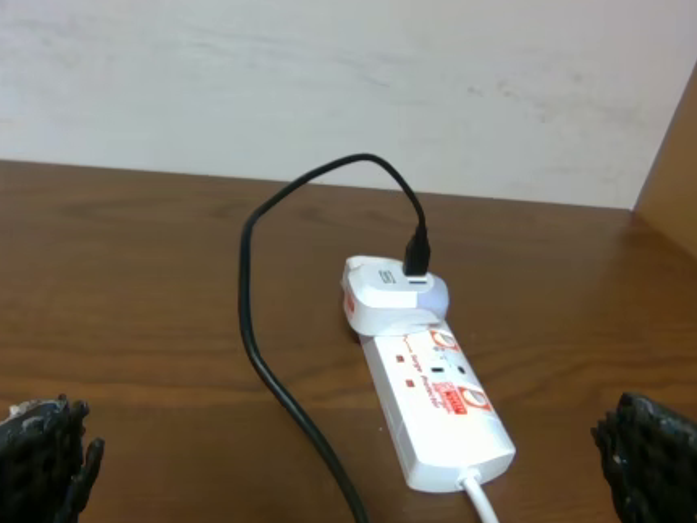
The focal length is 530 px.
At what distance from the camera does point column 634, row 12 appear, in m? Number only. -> 0.591
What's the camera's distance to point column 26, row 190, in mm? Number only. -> 496
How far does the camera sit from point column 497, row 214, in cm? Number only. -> 64.0
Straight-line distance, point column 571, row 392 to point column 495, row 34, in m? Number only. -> 0.394
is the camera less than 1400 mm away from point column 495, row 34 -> yes
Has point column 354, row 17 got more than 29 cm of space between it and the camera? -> yes
